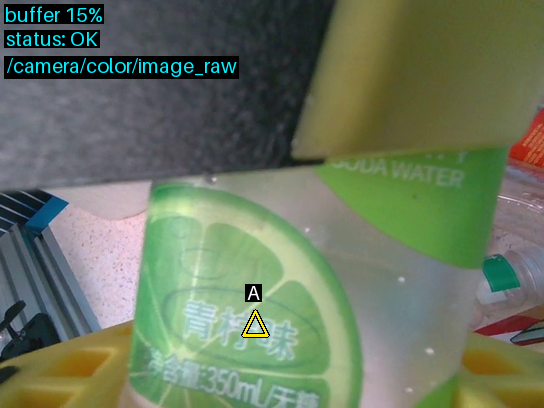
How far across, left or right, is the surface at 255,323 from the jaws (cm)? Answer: It's 0.4 cm to the left.
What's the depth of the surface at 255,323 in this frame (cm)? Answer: Maybe 5.4 cm.
